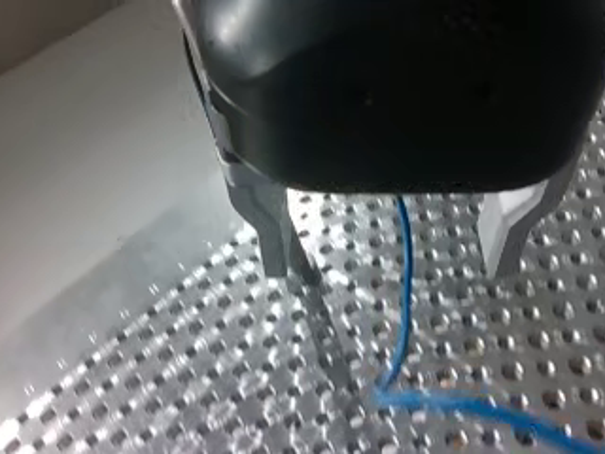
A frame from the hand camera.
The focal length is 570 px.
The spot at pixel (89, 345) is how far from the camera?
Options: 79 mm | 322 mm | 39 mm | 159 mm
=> 322 mm
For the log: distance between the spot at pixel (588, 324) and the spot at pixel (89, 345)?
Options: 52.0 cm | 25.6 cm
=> 25.6 cm
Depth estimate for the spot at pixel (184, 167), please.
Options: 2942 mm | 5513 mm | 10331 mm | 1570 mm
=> 1570 mm
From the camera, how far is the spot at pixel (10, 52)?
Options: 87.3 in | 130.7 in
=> 87.3 in
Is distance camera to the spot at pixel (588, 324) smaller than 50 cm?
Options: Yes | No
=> Yes
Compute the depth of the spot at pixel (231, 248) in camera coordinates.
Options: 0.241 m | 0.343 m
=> 0.343 m
